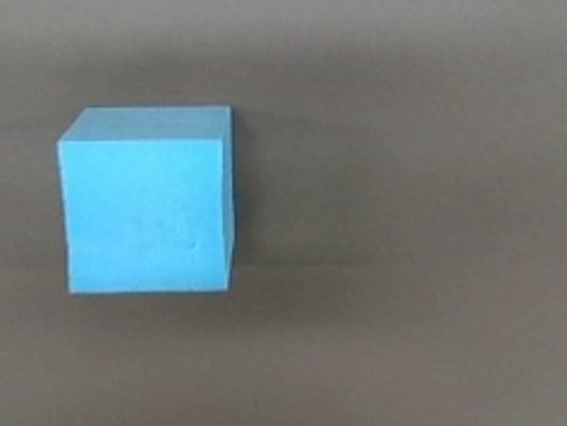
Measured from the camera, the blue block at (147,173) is 33.7 centimetres away.
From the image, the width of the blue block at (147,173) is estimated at 6.1 centimetres.
